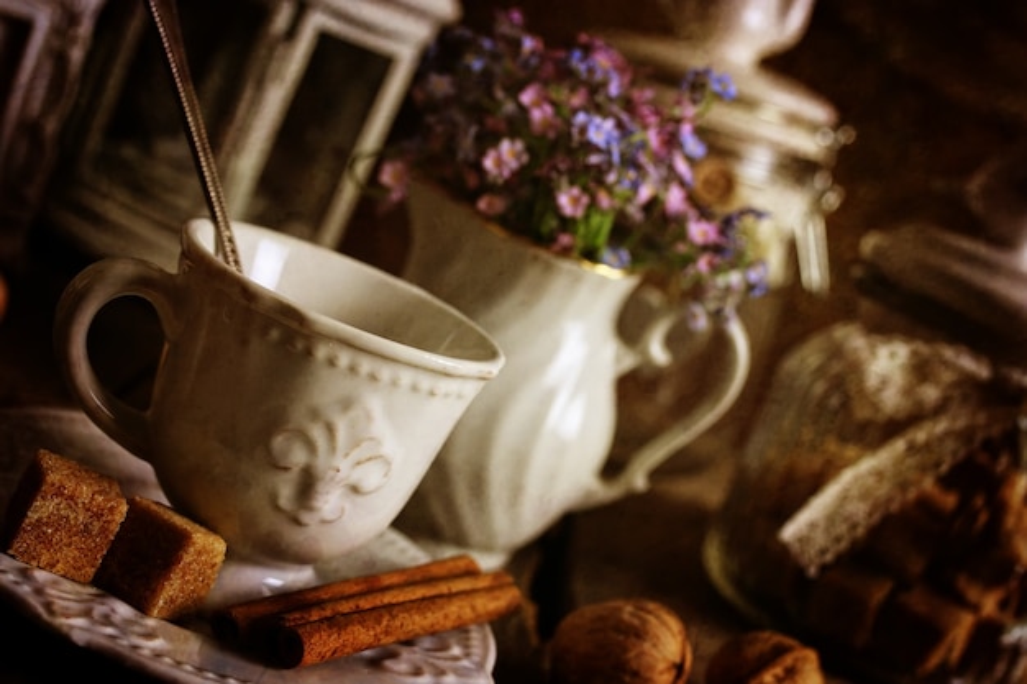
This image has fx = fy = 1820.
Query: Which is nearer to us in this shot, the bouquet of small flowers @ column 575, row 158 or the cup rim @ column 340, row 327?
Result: the cup rim
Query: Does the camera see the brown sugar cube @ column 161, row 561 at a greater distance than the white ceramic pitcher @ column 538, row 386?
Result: no
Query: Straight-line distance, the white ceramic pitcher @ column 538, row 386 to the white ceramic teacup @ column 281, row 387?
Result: 5.6 in
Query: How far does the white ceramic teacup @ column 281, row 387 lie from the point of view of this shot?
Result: 17.1 in
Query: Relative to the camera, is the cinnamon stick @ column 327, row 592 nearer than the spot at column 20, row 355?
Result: yes
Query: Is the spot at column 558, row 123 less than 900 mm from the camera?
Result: yes
